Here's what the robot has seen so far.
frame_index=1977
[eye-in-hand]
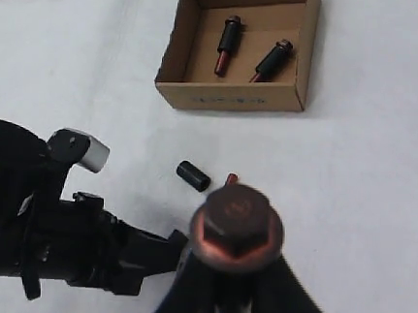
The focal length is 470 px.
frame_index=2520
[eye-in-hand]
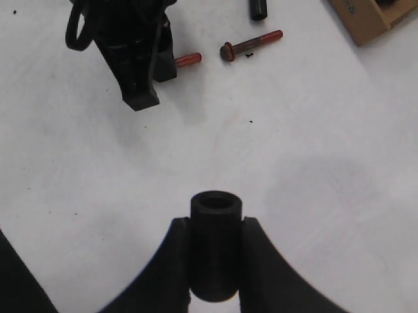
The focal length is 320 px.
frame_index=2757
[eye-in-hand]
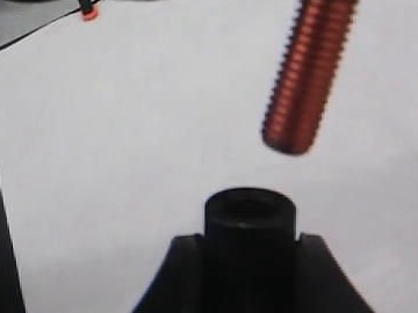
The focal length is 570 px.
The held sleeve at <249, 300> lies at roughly 106 mm from the camera.
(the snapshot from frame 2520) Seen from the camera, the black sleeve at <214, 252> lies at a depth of 104 mm.
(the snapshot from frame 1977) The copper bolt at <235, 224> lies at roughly 86 mm from the camera.
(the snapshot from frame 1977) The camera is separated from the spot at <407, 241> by 409 mm.
